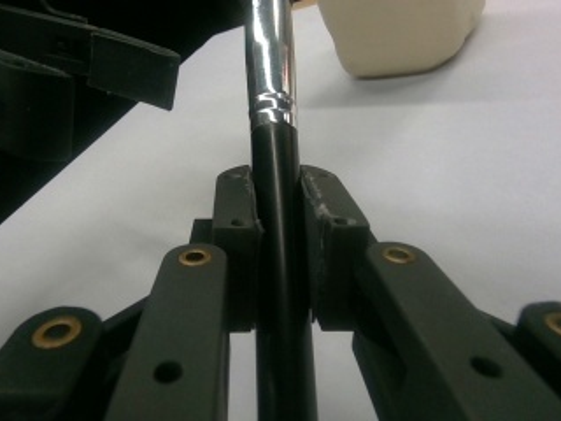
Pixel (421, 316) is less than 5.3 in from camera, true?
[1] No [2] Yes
[2] Yes
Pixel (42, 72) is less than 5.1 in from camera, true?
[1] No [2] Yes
[2] Yes
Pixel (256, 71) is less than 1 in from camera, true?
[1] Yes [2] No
[2] No
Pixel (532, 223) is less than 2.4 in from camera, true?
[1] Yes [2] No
[2] No
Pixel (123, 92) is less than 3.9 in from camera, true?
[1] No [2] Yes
[1] No
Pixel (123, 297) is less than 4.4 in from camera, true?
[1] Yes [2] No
[2] No
